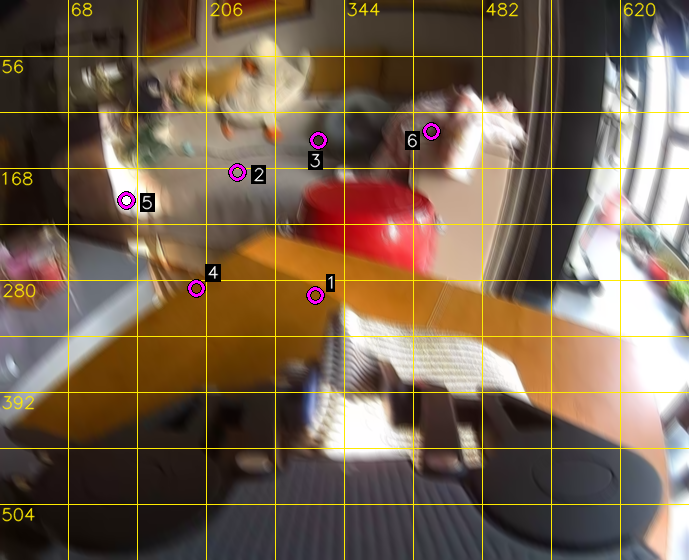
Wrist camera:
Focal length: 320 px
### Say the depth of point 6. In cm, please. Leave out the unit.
66.1

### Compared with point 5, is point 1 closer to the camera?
Yep.

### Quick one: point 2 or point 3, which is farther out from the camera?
point 3

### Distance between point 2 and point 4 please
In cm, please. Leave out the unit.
87.6

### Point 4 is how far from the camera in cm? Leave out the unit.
34.0

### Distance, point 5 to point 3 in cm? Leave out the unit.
95.0

